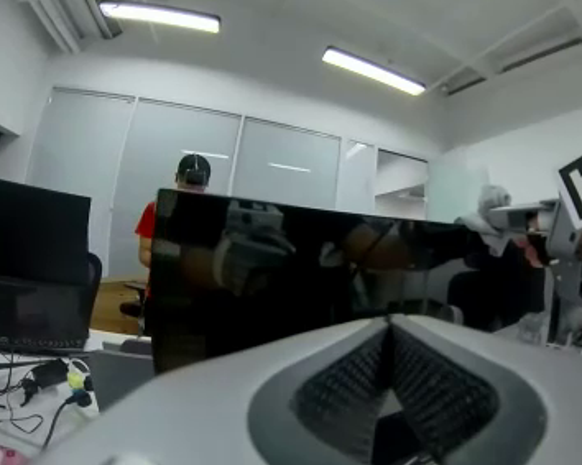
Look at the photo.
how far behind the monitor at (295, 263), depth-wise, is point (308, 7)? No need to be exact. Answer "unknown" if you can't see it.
197 cm
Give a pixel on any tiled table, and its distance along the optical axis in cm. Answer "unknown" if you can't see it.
unknown
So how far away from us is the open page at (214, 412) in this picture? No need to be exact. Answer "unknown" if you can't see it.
unknown
